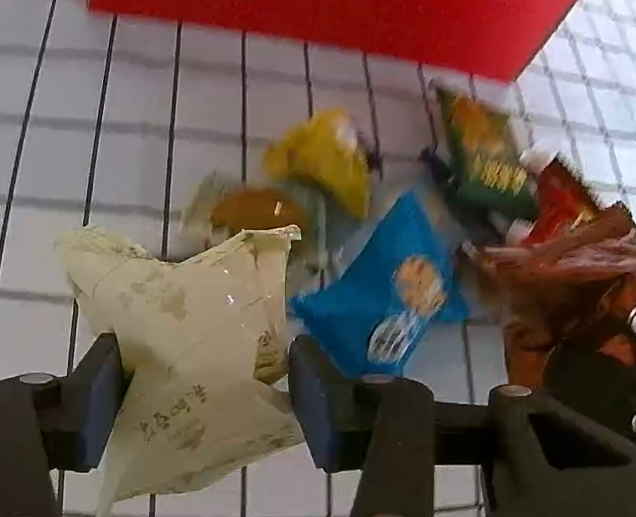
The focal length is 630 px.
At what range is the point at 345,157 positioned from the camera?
28.5 centimetres

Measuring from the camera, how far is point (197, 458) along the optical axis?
13.1 cm

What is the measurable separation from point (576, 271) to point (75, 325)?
20.1 cm

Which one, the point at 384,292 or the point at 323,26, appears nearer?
the point at 384,292

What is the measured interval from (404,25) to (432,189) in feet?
0.332

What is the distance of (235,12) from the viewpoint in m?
0.333

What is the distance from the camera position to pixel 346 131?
284 mm

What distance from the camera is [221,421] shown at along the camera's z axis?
0.131 meters

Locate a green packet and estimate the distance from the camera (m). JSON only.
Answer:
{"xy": [487, 152], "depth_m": 0.323}

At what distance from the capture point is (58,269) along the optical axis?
0.869ft

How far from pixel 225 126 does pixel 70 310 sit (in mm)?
127

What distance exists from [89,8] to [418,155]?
208mm

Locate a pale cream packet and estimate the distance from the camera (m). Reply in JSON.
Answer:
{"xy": [192, 311], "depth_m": 0.134}

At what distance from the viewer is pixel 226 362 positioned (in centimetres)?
13.1

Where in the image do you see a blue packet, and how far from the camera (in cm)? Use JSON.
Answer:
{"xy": [390, 298], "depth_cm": 26.4}

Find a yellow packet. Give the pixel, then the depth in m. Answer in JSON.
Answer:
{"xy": [327, 161], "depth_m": 0.285}

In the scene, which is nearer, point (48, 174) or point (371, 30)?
point (48, 174)

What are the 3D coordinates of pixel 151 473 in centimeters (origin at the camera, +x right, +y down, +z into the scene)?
(-3.5, 4.8, 13.0)

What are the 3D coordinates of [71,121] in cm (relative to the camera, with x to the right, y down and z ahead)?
(-12.4, -6.9, 29.5)

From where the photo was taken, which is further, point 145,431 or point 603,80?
point 603,80

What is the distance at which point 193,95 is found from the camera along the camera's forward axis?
0.324 m
